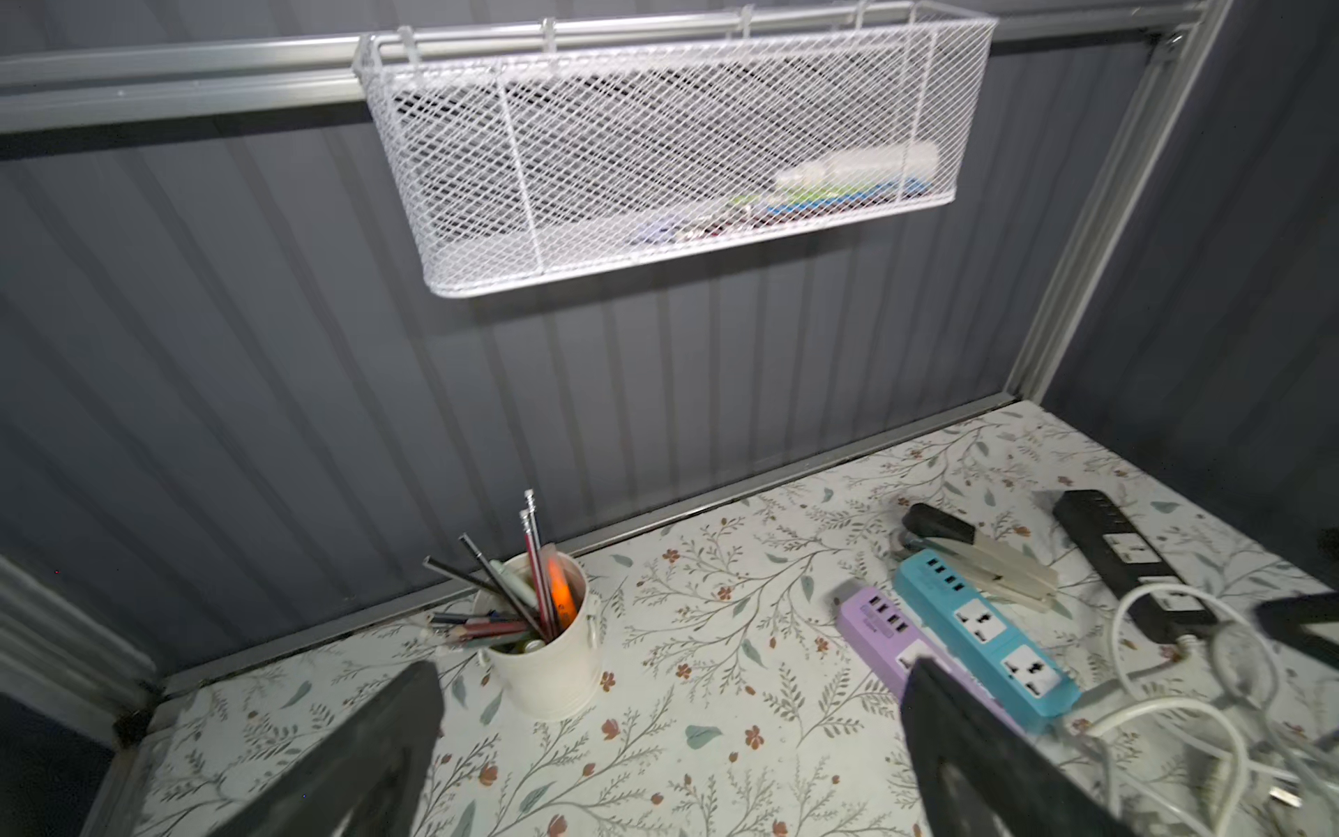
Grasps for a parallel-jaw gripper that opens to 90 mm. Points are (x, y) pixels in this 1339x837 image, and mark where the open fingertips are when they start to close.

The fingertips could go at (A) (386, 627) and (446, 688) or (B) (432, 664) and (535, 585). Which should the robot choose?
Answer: B

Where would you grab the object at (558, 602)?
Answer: [[414, 608], [508, 545]]

